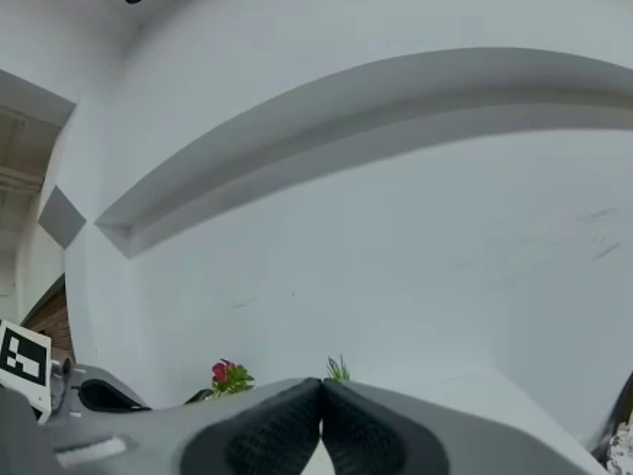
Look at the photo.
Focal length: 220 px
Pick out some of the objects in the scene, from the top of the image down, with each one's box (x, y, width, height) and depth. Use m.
green plant: [328, 354, 23, 27]; 0.457 m
green plant: [212, 359, 42, 38]; 0.484 m

